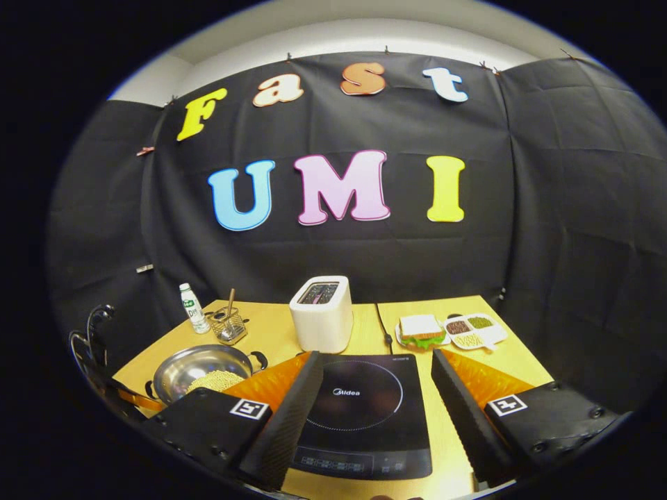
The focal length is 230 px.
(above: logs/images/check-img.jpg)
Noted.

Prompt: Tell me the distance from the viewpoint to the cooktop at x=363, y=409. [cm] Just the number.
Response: 27.8

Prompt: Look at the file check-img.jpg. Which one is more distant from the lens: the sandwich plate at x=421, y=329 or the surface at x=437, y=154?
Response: surface at x=437, y=154

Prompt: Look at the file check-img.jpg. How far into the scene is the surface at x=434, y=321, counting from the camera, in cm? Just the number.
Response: 53.1

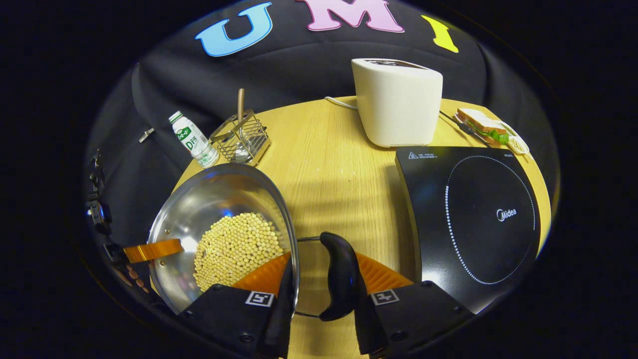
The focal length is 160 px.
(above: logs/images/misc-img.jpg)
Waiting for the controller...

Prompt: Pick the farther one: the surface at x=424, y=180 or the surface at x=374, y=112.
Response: surface at x=374, y=112

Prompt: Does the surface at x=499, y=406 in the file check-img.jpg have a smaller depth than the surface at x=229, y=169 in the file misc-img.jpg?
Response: yes

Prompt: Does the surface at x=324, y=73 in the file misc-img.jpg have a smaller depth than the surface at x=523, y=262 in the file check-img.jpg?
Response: yes

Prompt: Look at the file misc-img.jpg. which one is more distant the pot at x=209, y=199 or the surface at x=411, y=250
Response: pot at x=209, y=199

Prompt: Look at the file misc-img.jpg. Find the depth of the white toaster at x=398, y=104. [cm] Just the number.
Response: 17.8

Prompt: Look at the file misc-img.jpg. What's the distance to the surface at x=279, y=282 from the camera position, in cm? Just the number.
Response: 8.2

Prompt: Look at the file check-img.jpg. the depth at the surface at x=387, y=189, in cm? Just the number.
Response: 81.2

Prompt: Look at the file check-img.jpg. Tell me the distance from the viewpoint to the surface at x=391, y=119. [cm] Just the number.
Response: 72.6

